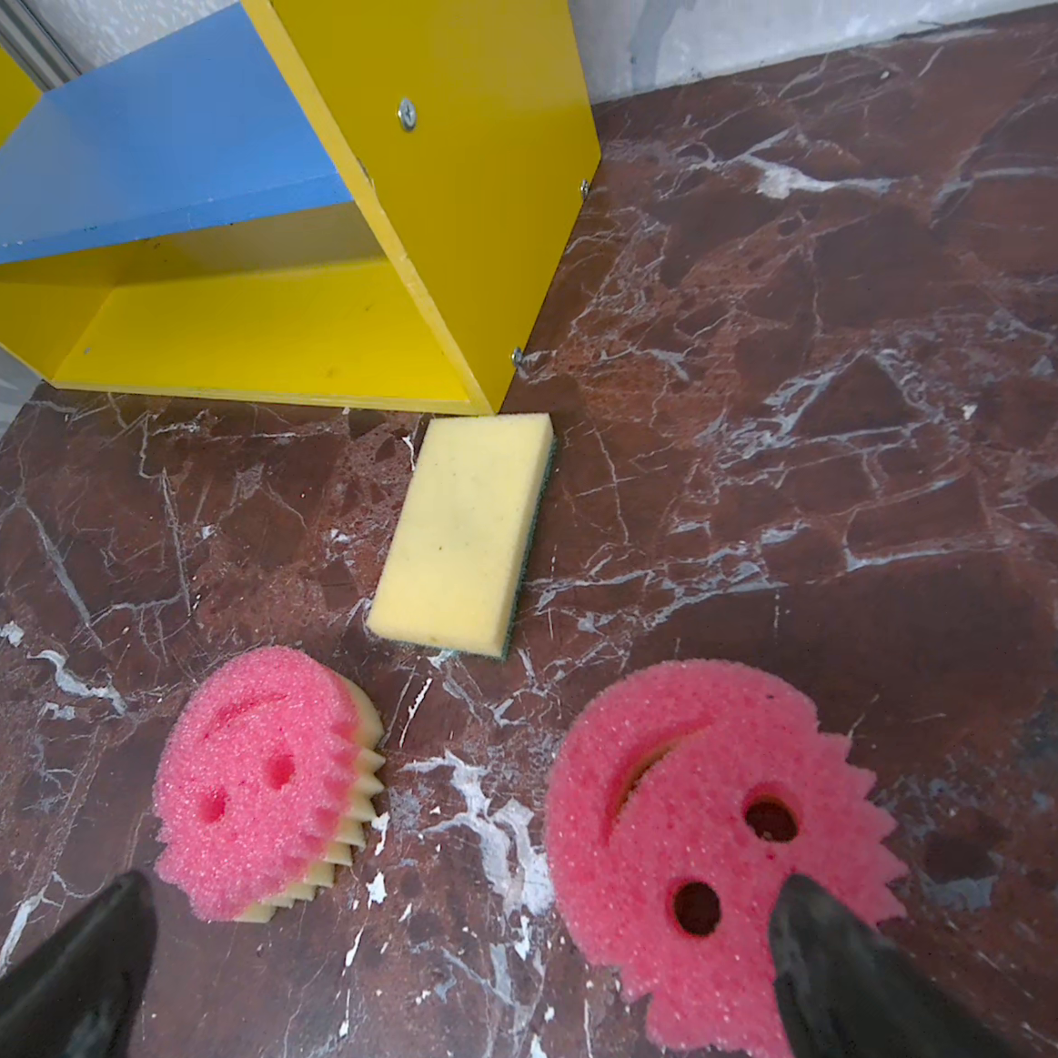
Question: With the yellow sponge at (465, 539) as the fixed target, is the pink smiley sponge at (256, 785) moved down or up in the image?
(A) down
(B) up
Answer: B

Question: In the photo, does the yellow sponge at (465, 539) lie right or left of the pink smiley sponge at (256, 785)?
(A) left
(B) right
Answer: B

